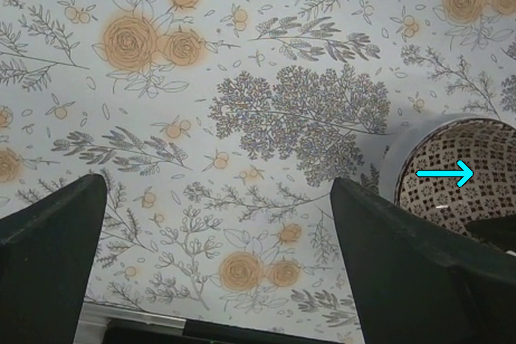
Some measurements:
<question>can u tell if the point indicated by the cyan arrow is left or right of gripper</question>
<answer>From what I can see, right.</answer>
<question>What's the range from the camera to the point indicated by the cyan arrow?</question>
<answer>Roughly 362 mm from the viewpoint.</answer>
